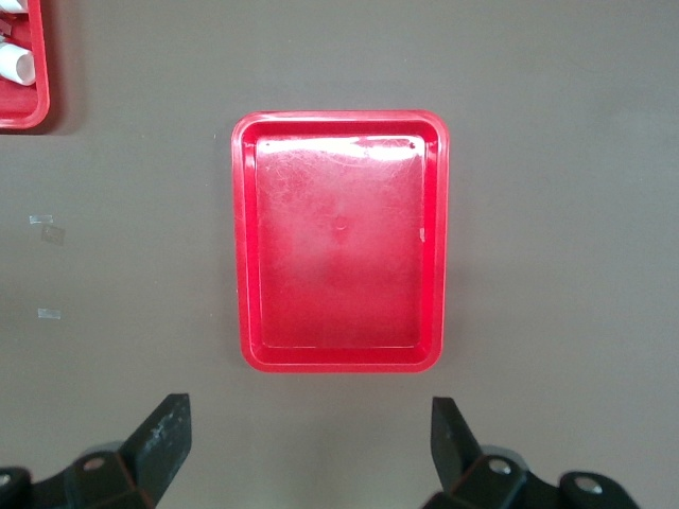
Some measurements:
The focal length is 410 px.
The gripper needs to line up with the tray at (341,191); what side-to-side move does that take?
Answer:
The arm's lateral step to align the jaws with the tray at (341,191) is 1.3 cm right.
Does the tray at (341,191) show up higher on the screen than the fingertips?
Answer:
Yes.
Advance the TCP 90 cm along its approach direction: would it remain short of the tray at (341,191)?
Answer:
no
